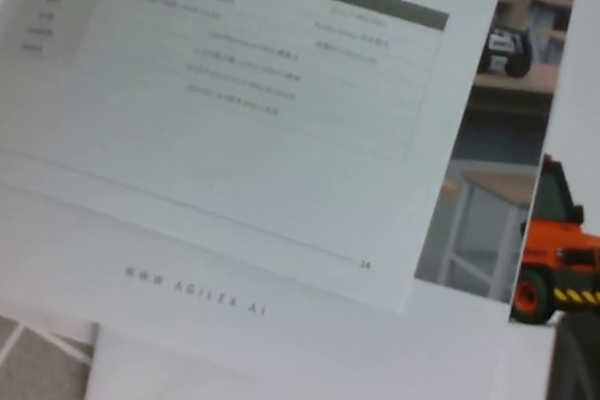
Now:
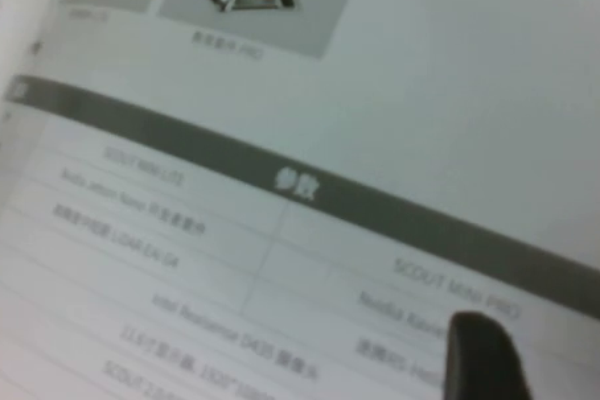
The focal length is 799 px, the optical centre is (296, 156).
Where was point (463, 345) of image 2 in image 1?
on the gripper
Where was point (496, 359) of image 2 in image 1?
on the gripper
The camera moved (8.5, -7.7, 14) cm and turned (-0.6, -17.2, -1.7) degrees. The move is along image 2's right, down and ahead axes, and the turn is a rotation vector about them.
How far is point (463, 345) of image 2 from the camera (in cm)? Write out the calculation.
In image 1: it moves with the camera, so can't triangulate
Estimated depth ≈ 10.3 cm
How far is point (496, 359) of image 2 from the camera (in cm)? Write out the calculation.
In image 1: it moves with the camera, so can't triangulate
Estimated depth ≈ 9.9 cm
